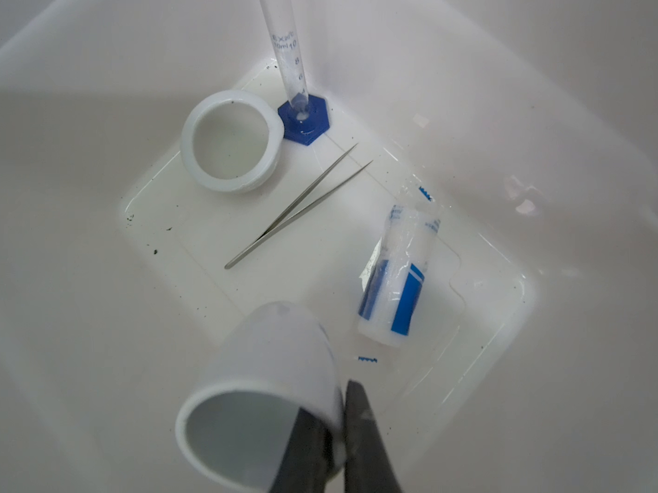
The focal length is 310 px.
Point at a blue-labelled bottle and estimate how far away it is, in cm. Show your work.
Location: (398, 279)
Opposite edges: (374, 263), (424, 278)
Apparent size = √((424 − 374)² + (278 − 263)²) = 52 px
Actual size ≈ 3.2 cm
Depth = focal length × actual size / apparent size = 310 × 3.2 / 52 = 19.1 cm
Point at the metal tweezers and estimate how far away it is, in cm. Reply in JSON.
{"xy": [269, 232], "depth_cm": 23.4}
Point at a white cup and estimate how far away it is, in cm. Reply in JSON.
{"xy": [228, 141], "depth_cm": 22.8}
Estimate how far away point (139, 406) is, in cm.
13.5
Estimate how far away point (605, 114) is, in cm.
12.0
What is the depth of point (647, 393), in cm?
11.5
